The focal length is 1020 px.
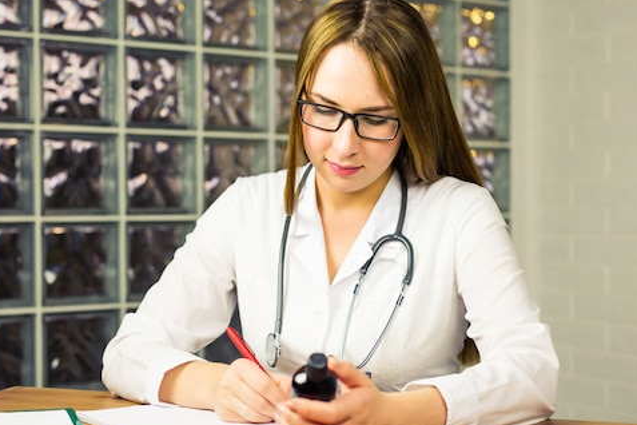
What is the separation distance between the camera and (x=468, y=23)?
3.79 metres

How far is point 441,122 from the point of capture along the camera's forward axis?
76.5 inches

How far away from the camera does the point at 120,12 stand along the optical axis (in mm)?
3118

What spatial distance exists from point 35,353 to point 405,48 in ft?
5.56

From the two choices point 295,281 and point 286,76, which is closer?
point 295,281

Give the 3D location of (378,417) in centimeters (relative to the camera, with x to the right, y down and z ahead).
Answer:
(8, 28, 140)

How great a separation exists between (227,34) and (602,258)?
1502 millimetres

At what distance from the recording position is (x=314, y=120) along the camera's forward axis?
72.9 inches

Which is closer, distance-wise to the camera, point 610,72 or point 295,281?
point 295,281

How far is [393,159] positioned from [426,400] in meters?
0.62

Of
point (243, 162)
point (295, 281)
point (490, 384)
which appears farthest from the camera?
point (243, 162)

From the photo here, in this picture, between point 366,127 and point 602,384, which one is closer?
point 366,127

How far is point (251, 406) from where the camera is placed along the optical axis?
1559 mm

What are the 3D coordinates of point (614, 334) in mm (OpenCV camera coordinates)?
(1023, 422, 3496)

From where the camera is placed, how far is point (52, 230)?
306cm

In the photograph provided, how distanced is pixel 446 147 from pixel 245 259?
1.51ft

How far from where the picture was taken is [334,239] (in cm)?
203

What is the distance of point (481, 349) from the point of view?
1.78 m

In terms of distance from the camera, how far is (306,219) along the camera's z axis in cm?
204

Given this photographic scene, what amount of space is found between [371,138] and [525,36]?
2206 mm

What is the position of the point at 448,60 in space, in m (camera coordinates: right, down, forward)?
(0.47, -0.55, 3.73)

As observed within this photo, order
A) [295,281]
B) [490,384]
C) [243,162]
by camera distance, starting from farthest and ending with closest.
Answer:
[243,162] → [295,281] → [490,384]

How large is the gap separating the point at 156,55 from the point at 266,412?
1889mm
